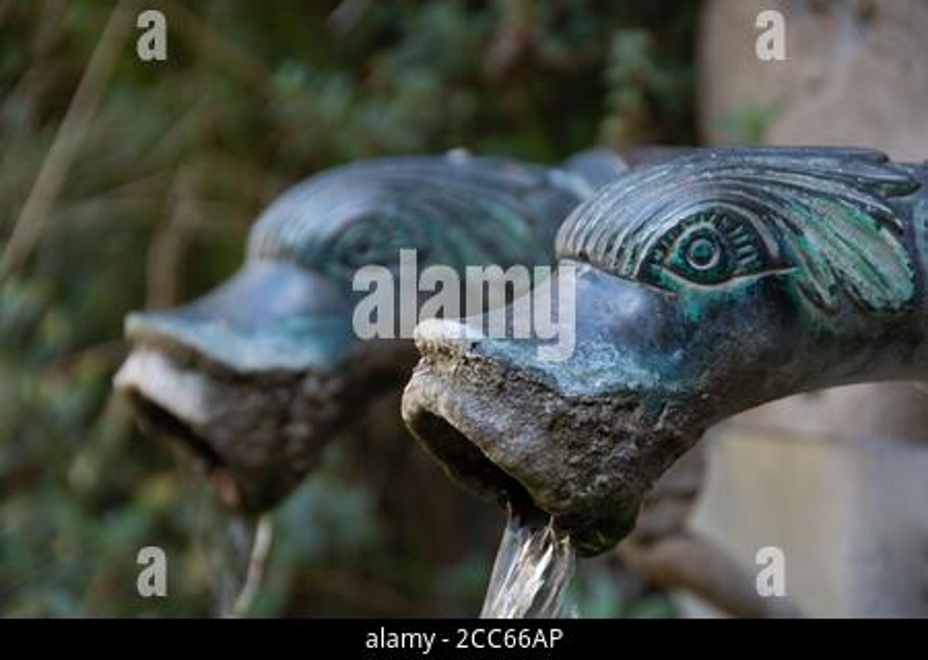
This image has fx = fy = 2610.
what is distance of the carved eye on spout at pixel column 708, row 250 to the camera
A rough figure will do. 68 cm.
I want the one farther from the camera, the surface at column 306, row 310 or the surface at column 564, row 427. The surface at column 306, row 310.
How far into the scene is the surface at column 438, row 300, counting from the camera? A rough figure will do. 88 cm.
